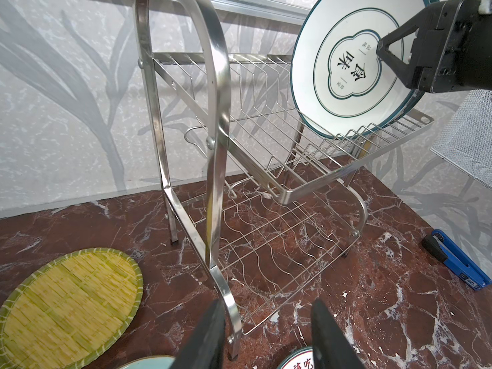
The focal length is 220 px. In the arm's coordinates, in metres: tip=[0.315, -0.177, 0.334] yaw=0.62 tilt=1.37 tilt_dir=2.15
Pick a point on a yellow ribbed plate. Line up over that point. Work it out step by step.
Yellow ribbed plate: at (66, 318)
Where the gripper would land: below the picture
Gap right in the picture ~ -0.247 m
Gap up in the picture ~ 0.109 m
Picture right, in the arm's axes = (cos(yaw), sin(yaw)) = (cos(0.62), sin(0.62)) = (0.814, 0.581)
Picture up, in the arm's axes = (-sin(yaw), cos(yaw)) = (-0.581, 0.814)
Move = gap right * picture right + gap up * picture up = -0.247 * (0.814, 0.581) + 0.109 * (-0.581, 0.814) = (-0.264, -0.055) m
Goal = tip + move = (0.315, -0.177) + (-0.264, -0.055) = (0.051, -0.232) m
Length of the move = sqrt((-0.264)**2 + (-0.055)**2) = 0.270 m
Lined up to begin with (within 0.02 m)? 0.270 >= 0.02, so no
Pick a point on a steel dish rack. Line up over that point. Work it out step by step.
Steel dish rack: at (215, 124)
Where the gripper would land: below the picture
Gap right in the picture ~ -0.043 m
Gap up in the picture ~ 0.114 m
Picture right, in the arm's axes = (cos(yaw), sin(yaw)) = (cos(0.62), sin(0.62)) = (0.814, 0.581)
Picture up, in the arm's axes = (-sin(yaw), cos(yaw)) = (-0.581, 0.814)
Move = gap right * picture right + gap up * picture up = -0.043 * (0.814, 0.581) + 0.114 * (-0.581, 0.814) = (-0.101, 0.068) m
Goal = tip + move = (0.315, -0.177) + (-0.101, 0.068) = (0.214, -0.109) m
Length of the move = sqrt((-0.101)**2 + 0.068**2) = 0.122 m
Lined up to begin with (within 0.02 m)? 0.122 >= 0.02, so no
